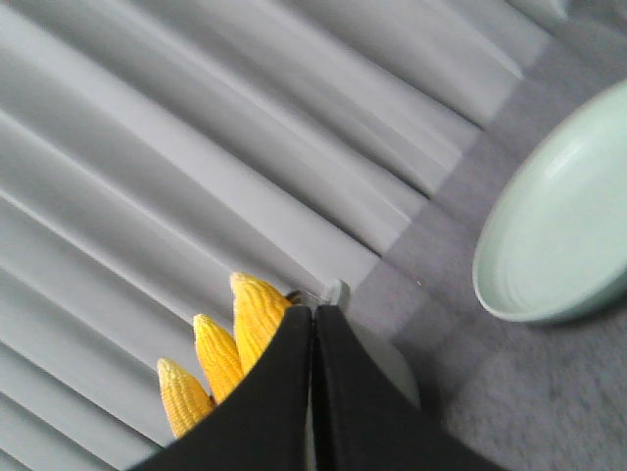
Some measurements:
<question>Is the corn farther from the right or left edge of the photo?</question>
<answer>right</answer>
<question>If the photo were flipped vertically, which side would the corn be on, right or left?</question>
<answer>left</answer>
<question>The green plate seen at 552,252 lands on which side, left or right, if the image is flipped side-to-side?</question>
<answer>left</answer>
